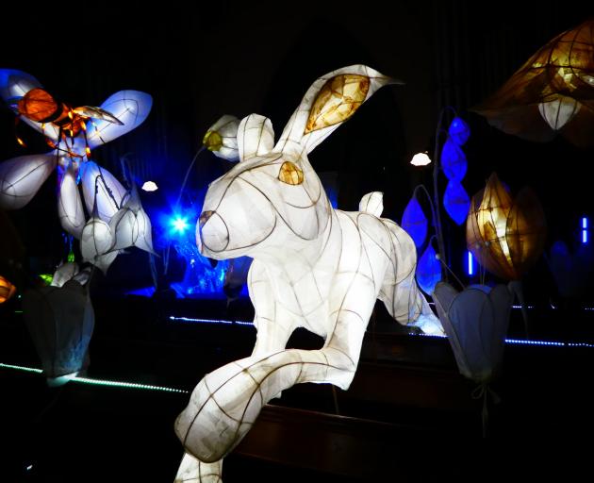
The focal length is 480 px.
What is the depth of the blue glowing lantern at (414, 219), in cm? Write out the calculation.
Edges: (414, 196), (420, 249)
True span ≈ 27.7 cm
Span in the image = √((420 - 414)² + (249 - 196)²) = 53 px
Depth = focal length · true span / span in the image = 480 · 27.7 / 53 = 250.9 cm
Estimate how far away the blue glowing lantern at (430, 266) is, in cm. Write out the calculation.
Edges: (430, 243), (430, 295)
True span ≈ 25.0 cm
Span in the image = 295 - 243 = 52 px
Depth = focal length · true span / span in the image = 480 · 25.0 / 52 = 230.8 cm
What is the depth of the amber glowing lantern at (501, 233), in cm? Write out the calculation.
Edges: (495, 173), (495, 275)
True span ≈ 37.4 cm
Span in the image = 275 - 173 = 102 px
Depth = focal length · true span / span in the image = 480 · 37.4 / 102 = 176.0 cm
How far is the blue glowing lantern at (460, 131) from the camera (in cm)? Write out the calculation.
Edges: (450, 122), (469, 137)
True span ≈ 14.0 cm
Span in the image = √((469 - 450)² + (137 - 122)²) = 24 px
Depth = focal length · true span / span in the image = 480 · 14.0 / 24 = 280.0 cm
